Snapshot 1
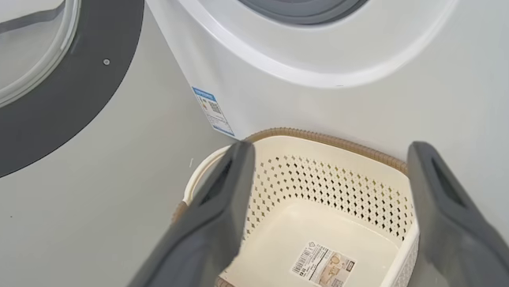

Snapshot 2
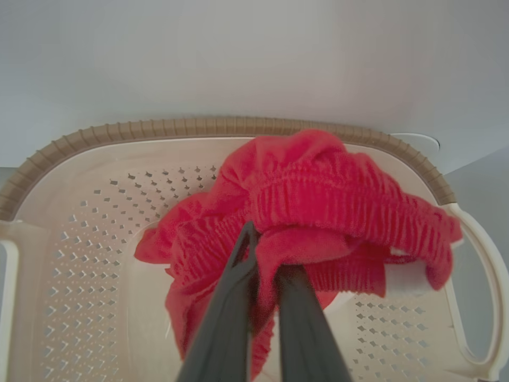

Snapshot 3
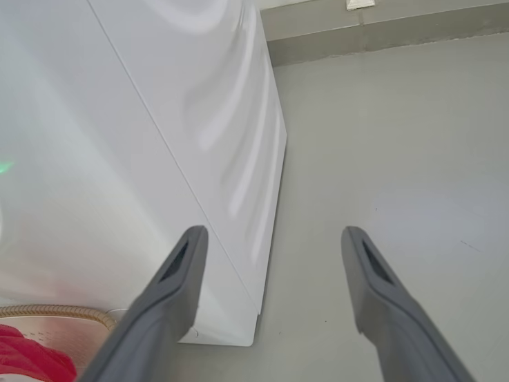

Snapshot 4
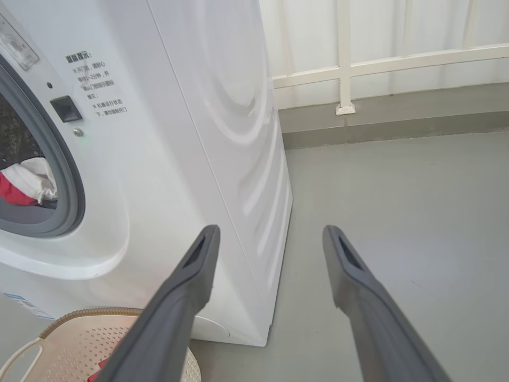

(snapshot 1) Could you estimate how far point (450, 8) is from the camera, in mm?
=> 302
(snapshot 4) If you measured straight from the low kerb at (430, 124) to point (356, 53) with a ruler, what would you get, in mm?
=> 397
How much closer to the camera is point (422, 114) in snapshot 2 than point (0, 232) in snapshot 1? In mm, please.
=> 664
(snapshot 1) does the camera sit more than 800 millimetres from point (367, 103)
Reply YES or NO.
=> NO
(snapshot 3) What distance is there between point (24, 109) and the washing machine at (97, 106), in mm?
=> 37
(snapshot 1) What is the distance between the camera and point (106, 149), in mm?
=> 983
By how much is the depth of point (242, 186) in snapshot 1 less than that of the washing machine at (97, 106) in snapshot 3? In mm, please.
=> 89
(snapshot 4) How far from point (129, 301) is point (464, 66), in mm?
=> 1418
